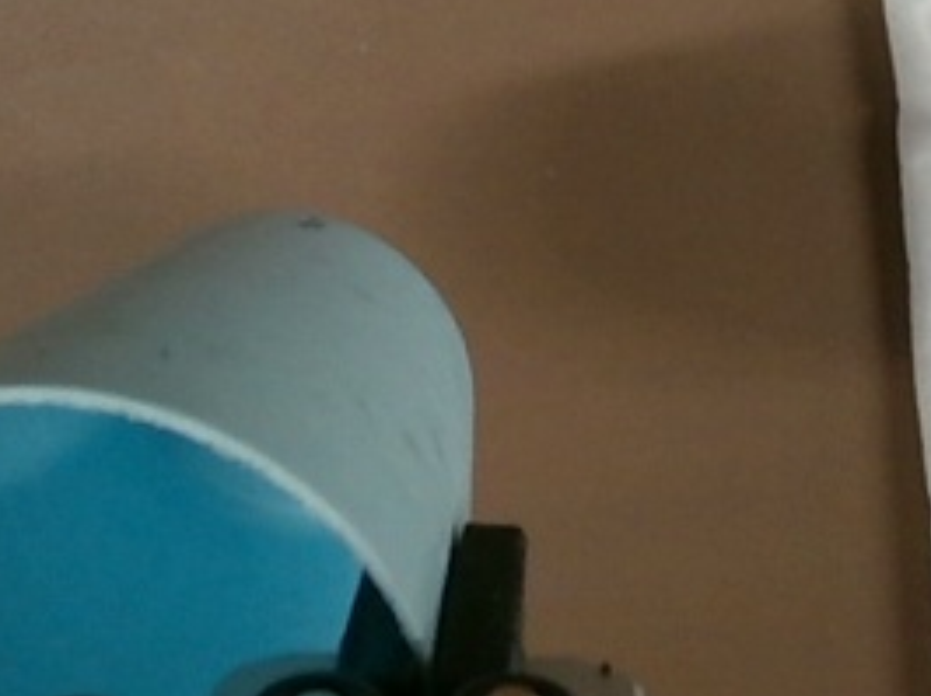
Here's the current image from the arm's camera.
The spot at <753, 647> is 0.0 in above the work surface.
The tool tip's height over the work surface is 5.9 in.
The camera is 11.5 in above the work surface.
